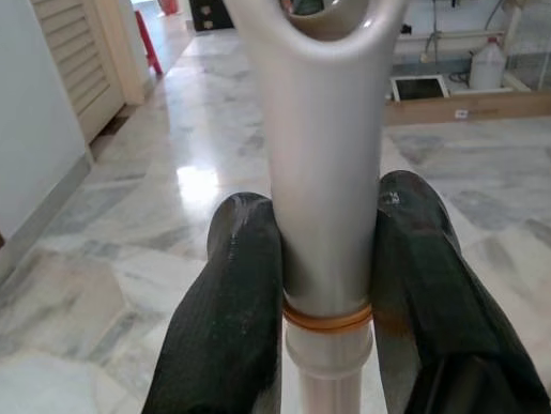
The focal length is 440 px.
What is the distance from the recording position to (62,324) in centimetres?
109.4

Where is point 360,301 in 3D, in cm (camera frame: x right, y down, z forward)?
(1.8, 2.0, 9.3)

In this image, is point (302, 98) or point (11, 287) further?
point (11, 287)

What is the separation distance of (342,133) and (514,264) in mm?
1178

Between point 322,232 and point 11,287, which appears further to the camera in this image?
point 11,287

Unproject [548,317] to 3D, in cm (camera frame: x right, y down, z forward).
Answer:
(60.0, 24.2, 94.3)

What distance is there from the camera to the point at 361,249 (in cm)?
8.6

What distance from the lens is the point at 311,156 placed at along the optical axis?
0.071 metres

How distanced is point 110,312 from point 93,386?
203mm

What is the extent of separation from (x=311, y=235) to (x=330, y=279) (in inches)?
0.46

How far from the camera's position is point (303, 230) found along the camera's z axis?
8.2 cm

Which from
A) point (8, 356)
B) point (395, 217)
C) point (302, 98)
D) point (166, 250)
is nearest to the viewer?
point (302, 98)

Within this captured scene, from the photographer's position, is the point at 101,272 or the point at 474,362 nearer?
the point at 474,362

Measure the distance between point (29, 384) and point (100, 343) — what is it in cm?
15.1

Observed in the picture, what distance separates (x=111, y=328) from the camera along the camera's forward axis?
1.065 metres

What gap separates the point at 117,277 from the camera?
1213 millimetres

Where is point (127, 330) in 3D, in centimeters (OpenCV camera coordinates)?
(-34.7, 28.9, 105.7)

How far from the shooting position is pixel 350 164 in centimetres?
7.3

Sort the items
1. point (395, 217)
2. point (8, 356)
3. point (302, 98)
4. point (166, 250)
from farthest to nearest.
point (166, 250)
point (8, 356)
point (395, 217)
point (302, 98)

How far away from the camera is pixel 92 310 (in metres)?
1.119

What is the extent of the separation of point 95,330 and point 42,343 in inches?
4.68

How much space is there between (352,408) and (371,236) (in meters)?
0.065

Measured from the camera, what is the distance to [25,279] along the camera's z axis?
49.18 inches
